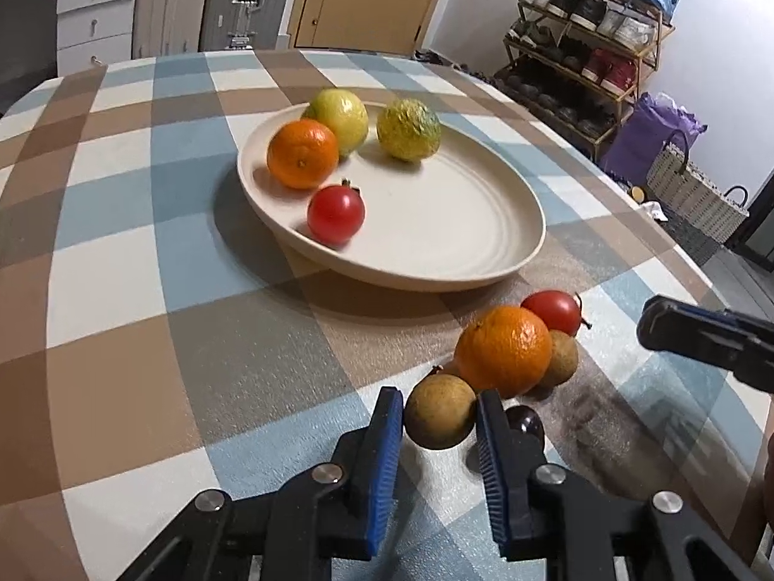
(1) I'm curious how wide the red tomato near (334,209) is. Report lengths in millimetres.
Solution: About 30mm across.
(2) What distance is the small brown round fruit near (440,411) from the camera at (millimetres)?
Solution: It's 122mm away.
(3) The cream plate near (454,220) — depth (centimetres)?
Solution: About 25.4cm.
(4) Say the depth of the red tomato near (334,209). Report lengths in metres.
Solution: Around 0.182m.
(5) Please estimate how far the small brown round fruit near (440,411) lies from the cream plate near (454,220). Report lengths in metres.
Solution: Approximately 0.159m.
